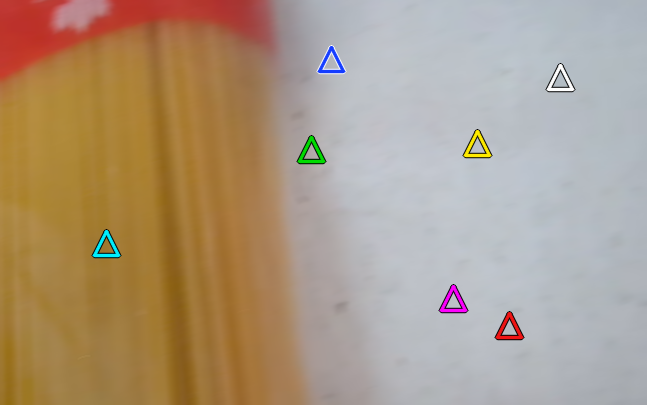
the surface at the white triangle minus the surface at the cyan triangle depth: 0.07 m
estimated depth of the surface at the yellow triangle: 0.14 m
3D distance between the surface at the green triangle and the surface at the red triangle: 0.05 m
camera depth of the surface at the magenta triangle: 0.12 m
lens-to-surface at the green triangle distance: 0.13 m
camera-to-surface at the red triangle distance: 0.12 m
